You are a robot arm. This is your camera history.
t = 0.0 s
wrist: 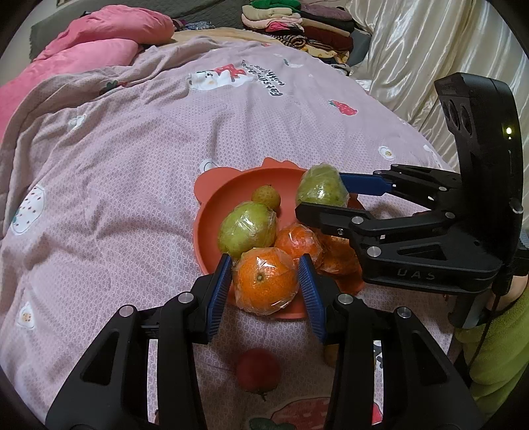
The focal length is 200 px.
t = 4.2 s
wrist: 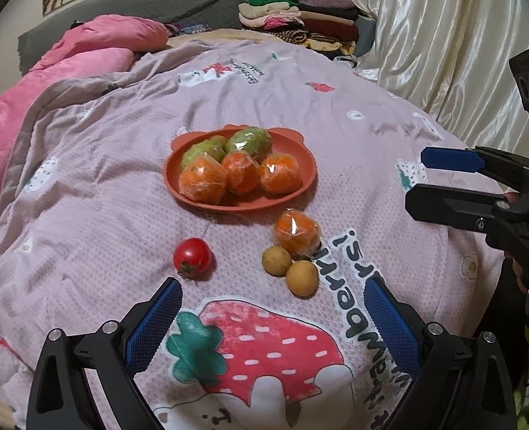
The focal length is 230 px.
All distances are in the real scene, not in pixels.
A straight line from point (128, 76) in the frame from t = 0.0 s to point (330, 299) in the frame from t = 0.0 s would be 17.4 inches long.
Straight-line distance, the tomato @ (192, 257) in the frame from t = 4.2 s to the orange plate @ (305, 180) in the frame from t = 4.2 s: 5.1 inches.
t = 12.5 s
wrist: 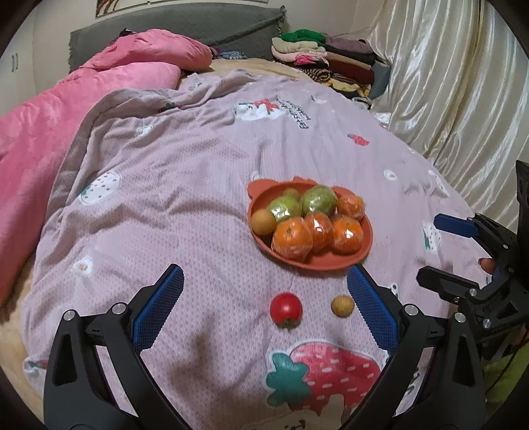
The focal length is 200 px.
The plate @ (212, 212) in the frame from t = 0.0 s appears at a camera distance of 6.2 inches.
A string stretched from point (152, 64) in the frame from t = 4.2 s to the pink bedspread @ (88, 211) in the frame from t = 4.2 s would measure 17.9 inches.
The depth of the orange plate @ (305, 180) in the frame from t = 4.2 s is 8.7 inches.
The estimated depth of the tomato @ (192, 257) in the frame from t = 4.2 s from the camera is 6.0 inches.
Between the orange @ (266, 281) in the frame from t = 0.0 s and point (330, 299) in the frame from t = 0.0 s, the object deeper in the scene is the orange @ (266, 281) in the frame from t = 0.0 s.
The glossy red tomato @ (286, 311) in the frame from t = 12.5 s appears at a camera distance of 6.1 inches.
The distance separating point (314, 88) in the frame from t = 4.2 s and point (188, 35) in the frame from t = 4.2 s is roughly 53.8 inches.
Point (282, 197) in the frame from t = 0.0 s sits 7.5 inches from the camera.
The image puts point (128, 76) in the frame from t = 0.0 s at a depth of 10.0 inches.
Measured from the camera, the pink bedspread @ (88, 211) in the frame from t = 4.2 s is 7.2 inches away.
